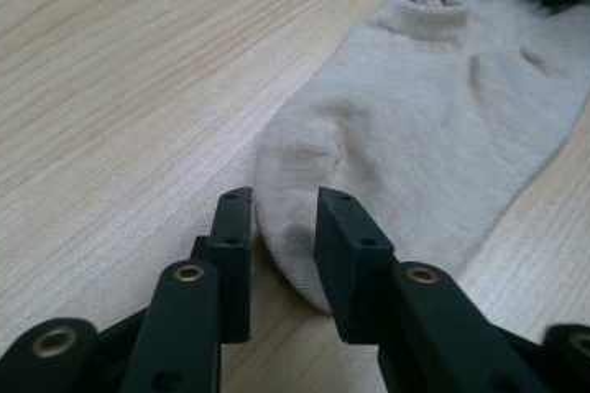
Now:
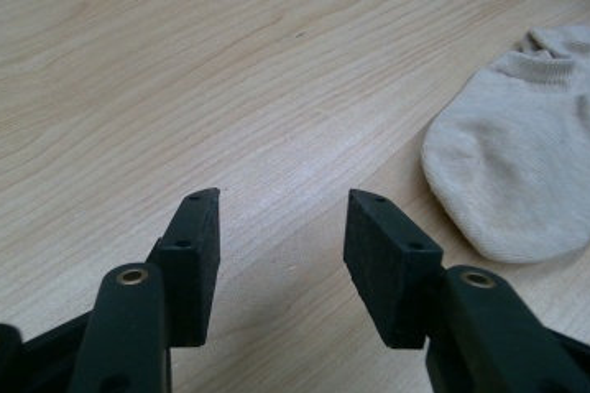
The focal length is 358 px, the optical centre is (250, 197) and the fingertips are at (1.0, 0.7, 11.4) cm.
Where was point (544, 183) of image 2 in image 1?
[411, 189]
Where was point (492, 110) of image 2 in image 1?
[362, 84]
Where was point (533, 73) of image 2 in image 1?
[419, 27]
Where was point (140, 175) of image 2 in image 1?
out of view
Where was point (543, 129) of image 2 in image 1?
[421, 107]
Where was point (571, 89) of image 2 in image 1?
[464, 47]
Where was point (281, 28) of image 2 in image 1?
out of view
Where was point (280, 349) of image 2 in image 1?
out of view
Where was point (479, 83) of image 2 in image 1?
[354, 44]
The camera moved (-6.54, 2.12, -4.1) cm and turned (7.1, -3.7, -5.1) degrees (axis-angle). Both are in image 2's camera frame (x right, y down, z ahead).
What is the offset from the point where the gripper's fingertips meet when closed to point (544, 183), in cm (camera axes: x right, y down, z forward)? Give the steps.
Match in image 1: (411, 189)
Lens distortion: small
With the camera's turn undone = (411, 189) rotated by (-7.1, 3.7, 5.1) degrees = (439, 250)
Parallax in x = 439 − 544 = -105 px
Pixels from centre = 439 − 250 = 189 px
Depth = (focal length × move right − pixels from centre × move ahead) / parallax = (358 × (-6.54) − 189 × (-4.1)) / (-105) = (-2341.32 − (-774.9)) / (-105) = -1566.42 / (-105) = 14.9 cm
Right of the camera ≈ 12.4 cm
Down from the camera ≈ -0.6 cm
From the fingertips = (right, down, depth) − fingertips = (12.4, -0.6, 14.9) − (1.0, 0.7, 11.4) = (11.4, -1.3, 3.5) cm
Would closing now pinch that exact spot? no
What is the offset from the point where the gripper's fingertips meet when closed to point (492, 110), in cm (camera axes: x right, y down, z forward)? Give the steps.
Match in image 1: (362, 84)
Lens distortion: small
With the camera's turn undone = (362, 84) rotated by (-7.1, 3.7, 5.1) degrees = (392, 140)
Parallax in x = 392 − 492 = -100 px
Pixels from centre = 392 − 250 = 142 px
Depth = (focal length × move right − pixels from centre × move ahead) / parallax = (358 × (-6.54) − 142 × (-4.1)) / (-100) = (-2341.32 − (-582.2)) / (-100) = -1759.12 / (-100) = 17.6 cm
Right of the camera = (x − centre x) × depth / focal length = (492 − 250) × 17.6 / 358 = 11.9 cm
Down from the camera = (y − centre y) × depth / focal length = (110 − 197) × 17.6 / 358 = -4.3 cm
From the fingertips = (right, down, depth) − fingertips = (11.9, -4.3, 17.6) − (1.0, 0.7, 11.4) = (10.9, -5.0, 6.2) cm
Would closing now pinch that exact spot? no
